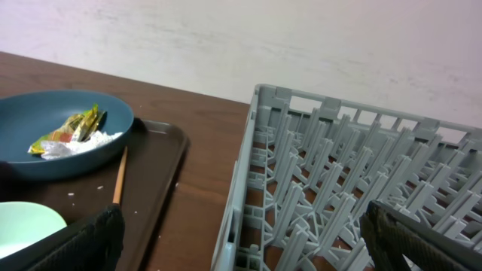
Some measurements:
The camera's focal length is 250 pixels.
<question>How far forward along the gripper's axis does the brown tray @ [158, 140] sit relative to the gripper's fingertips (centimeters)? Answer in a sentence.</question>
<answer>Along the gripper's pointing direction, the brown tray @ [158, 140] lies ahead of the fingertips by 30.7 centimeters.</answer>
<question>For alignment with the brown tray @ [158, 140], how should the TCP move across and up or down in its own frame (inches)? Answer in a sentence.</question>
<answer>The gripper should go 5.5 inches to the left and 4.5 inches down.</answer>
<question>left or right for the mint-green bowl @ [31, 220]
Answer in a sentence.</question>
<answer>Relative to my fingers, the mint-green bowl @ [31, 220] is on my left.</answer>
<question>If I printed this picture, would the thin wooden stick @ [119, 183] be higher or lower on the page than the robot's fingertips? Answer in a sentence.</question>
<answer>In the picture, the thin wooden stick @ [119, 183] appears higher than the robot's fingertips.</answer>
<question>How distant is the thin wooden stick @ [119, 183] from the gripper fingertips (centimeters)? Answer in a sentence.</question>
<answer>The straight-line distance between the gripper tips and the thin wooden stick @ [119, 183] is 27.4 centimeters.</answer>
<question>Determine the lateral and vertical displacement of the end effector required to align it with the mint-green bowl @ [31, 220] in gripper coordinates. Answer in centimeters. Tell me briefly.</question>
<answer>Move 18.8 centimeters to the left and 9.1 centimeters down.</answer>
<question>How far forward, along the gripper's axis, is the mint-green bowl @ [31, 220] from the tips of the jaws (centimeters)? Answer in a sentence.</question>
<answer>Along the tool axis, the mint-green bowl @ [31, 220] sits beyond the tool tip by 9.3 centimeters.</answer>
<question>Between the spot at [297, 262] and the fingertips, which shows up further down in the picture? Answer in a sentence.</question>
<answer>The spot at [297, 262] is further down in the picture.</answer>
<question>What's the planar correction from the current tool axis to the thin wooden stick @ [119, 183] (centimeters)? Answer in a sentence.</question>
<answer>The gripper should go 15.7 centimeters to the left and 11.9 centimeters down.</answer>
